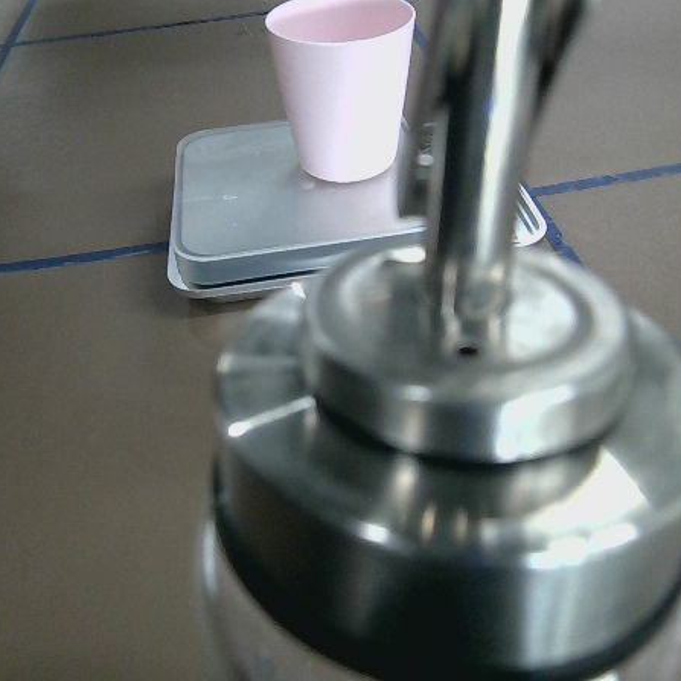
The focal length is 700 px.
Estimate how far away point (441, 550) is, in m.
0.138
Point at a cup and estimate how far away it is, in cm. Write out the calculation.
Position in the image: (337, 87)
Edges: (283, 98), (407, 72)
Size in pixels = √((407 - 283)² + (98 - 72)²) = 127 px
Physical size ≈ 6.5 cm
Distance from the camera = focal length × physical size / size in pixels = 700 × 6.5 / 127 = 35.8 cm
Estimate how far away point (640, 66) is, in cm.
57.2
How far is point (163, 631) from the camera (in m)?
0.250
